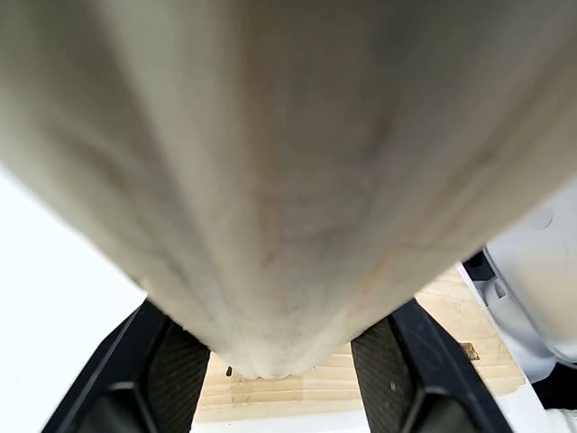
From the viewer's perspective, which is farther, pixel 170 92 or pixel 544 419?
pixel 544 419

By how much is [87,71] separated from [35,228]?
0.253 m

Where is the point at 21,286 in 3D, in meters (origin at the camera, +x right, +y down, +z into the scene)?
(-0.180, 0.034, 0.183)

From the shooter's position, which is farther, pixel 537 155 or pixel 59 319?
pixel 59 319

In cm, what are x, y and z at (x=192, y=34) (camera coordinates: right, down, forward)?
(-1.0, -2.2, 3.0)

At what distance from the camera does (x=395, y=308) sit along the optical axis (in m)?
0.064

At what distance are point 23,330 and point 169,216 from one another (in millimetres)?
203

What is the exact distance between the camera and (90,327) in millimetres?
178

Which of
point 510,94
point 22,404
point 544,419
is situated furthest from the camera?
point 544,419

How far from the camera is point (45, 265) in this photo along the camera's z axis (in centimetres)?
19.6

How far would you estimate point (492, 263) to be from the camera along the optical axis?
28.7 cm

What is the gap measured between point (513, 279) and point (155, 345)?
1.053ft

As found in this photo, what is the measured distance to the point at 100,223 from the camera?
4.2cm

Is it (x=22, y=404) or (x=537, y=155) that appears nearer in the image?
(x=537, y=155)

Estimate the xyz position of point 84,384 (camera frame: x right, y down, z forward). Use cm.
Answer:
(-4.0, 2.9, 5.3)

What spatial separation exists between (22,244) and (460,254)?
0.274m

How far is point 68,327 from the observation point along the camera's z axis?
0.175 meters

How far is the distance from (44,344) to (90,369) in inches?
6.29

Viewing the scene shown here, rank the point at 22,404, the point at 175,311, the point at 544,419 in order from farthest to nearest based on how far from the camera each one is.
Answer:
the point at 544,419
the point at 22,404
the point at 175,311

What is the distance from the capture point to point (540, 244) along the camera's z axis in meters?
0.241

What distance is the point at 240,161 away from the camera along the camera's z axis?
0.111 ft

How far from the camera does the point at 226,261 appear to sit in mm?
45
